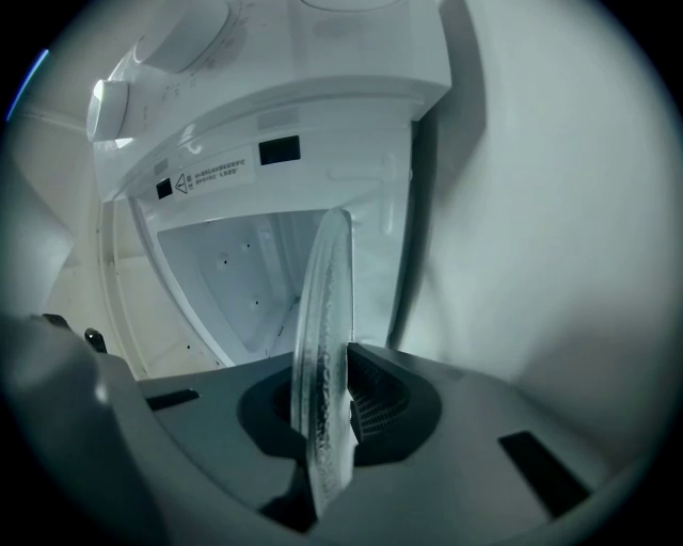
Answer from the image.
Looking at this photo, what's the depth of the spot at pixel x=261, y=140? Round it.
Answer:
Depth: 6 centimetres.
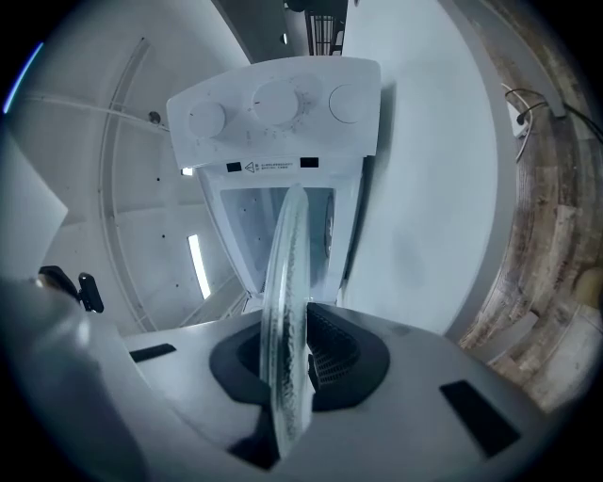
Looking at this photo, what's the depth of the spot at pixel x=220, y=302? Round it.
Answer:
Depth: 299 centimetres.
